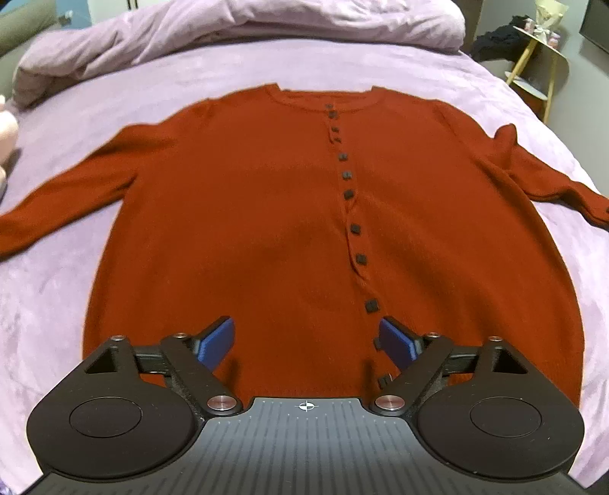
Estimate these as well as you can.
Relative to the camera, is the rust-red buttoned cardigan near <266, 213> nearer than the bunched purple duvet near <236, 30>? Answer in JSON.
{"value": true}

Relative to the camera, is pixel <520, 309> nearer than pixel <79, 390>? Answer in JSON.
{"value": false}

Relative to the camera, is pixel <200, 308> nearer than pixel <324, 42>? Answer in JSON.
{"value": true}

Relative to the camera, is pixel <416, 68> nearer than pixel <420, 346>? Answer in JSON.
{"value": false}

please estimate depth for pixel <77, 238>
Report lengths in m. Answer in JSON.
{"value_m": 0.250}

what's the real distance the bunched purple duvet near <236, 30> to the rust-red buttoned cardigan near <266, 213>
Report lengths in m. Answer in JSON.
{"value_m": 0.725}

Distance from pixel <200, 308> to pixel <77, 238>, in m? Answer in JSON.
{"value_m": 0.196}

How far is pixel <79, 390> from pixel <416, 68>, in m? Answer in JSON.
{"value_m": 0.752}

